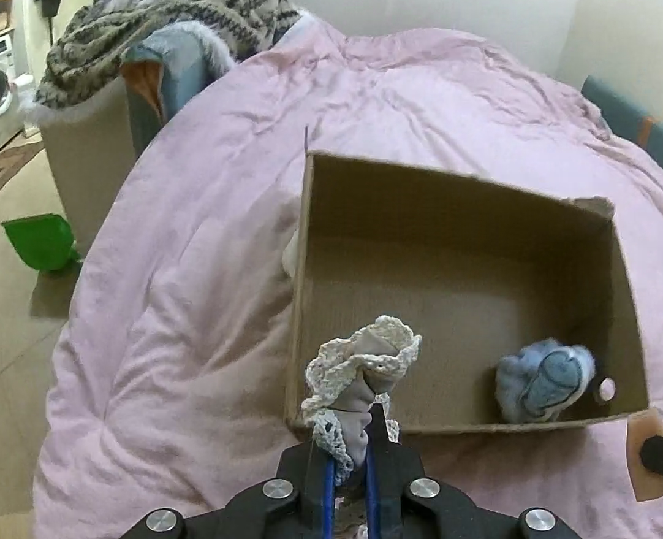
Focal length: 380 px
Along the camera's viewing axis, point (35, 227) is eighty-five centimetres out.
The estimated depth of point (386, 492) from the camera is seven centimetres.
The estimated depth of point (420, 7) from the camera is one hundred thirty-six centimetres.
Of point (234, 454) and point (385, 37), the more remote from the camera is point (385, 37).
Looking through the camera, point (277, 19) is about eighty-nine centimetres away.
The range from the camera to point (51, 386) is twenty-seven centimetres.
